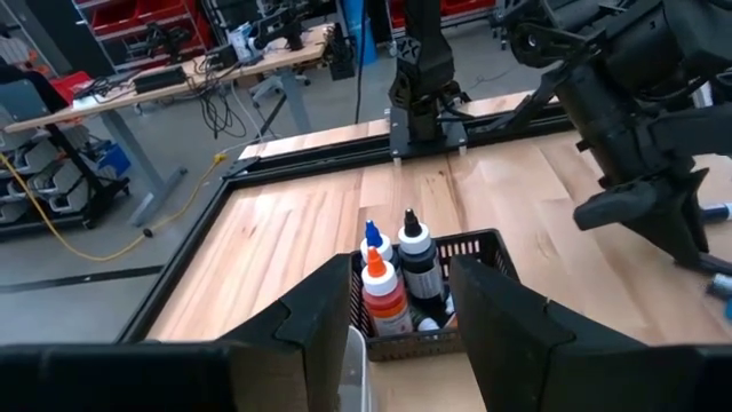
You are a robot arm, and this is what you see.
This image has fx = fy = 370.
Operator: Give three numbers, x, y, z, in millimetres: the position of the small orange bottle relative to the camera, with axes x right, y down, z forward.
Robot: (12, 66, 293)
